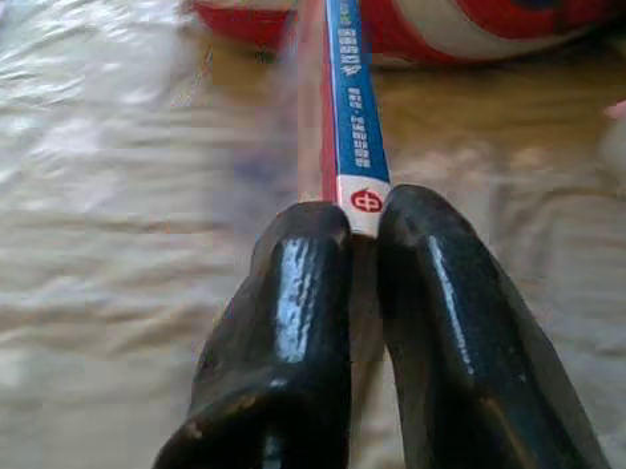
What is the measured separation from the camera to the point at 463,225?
75mm

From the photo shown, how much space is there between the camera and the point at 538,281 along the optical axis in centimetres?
50.9

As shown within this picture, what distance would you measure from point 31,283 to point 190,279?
5.78 inches

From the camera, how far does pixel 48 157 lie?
24.94 inches

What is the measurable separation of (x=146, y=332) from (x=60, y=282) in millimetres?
108

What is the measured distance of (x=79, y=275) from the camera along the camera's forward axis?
0.518 meters

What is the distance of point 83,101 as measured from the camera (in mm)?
708

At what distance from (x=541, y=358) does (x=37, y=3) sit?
1.029 metres

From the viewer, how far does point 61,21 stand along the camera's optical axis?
2.771 feet

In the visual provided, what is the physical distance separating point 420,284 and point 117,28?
35.27 inches

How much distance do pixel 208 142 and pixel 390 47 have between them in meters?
0.275

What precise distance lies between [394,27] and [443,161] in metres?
0.191

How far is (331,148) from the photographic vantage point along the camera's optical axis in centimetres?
11.4

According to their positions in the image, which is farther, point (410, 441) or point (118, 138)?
point (118, 138)

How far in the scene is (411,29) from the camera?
26.43 inches

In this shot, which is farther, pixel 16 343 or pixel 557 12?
pixel 557 12

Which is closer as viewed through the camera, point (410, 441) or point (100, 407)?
point (410, 441)

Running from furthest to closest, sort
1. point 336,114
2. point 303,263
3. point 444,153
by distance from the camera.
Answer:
1. point 444,153
2. point 336,114
3. point 303,263

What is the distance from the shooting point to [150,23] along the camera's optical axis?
84.7cm

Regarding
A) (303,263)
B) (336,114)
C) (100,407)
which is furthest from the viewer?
(100,407)

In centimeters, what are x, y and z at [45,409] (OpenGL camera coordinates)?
(-20.7, -13.6, -42.9)

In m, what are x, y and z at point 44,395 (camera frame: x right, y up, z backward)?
(-0.213, -0.127, -0.438)

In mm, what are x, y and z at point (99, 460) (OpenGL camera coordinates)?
(-156, -164, -404)
